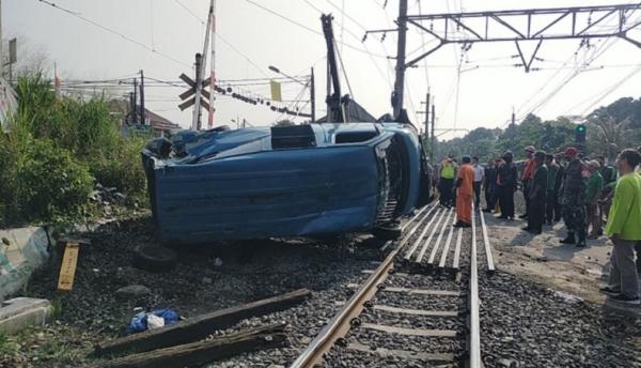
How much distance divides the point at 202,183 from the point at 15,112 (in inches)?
119

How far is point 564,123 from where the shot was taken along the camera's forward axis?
46.9 metres

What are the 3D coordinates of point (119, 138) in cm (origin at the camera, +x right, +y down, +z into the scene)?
(-347, -78, 881)

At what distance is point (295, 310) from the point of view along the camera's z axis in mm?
4906

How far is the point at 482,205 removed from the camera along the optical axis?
18.6 m

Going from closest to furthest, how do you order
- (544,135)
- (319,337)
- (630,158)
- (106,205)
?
(319,337) → (630,158) → (106,205) → (544,135)

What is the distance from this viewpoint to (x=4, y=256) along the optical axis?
5.02m

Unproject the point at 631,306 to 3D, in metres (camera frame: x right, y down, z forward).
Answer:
(3.27, 1.28, 5.37)

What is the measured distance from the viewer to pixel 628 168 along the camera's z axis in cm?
581

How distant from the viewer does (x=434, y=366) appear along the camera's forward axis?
3.62 meters

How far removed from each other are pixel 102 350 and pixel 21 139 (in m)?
3.52

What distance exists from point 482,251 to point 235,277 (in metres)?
4.25

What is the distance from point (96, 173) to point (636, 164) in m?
7.24

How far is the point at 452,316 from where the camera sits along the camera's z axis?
186 inches

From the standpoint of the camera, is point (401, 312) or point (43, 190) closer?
point (401, 312)

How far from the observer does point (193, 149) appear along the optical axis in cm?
674

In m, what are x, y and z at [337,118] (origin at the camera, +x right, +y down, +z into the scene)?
(0.32, -1.26, 9.83)

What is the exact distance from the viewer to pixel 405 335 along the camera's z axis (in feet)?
13.9

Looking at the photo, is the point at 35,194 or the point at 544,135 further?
the point at 544,135

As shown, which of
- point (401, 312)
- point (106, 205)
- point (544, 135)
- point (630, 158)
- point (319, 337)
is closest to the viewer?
point (319, 337)

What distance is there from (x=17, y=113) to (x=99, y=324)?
3.63 metres

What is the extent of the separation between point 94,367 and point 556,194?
1154 cm

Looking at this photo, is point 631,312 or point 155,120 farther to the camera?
point 155,120
